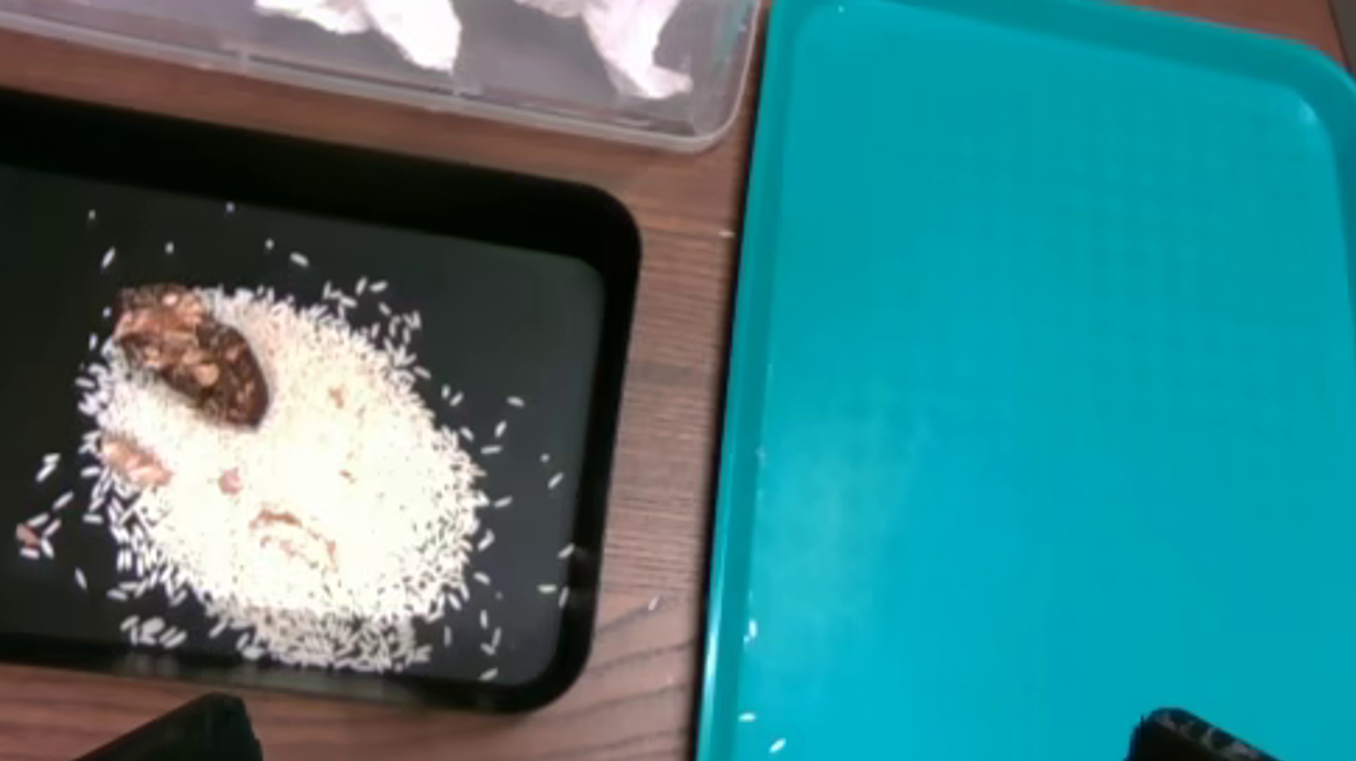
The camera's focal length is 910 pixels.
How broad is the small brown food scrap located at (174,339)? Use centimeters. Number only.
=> 2.6
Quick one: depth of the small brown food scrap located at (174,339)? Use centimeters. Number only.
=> 30.4
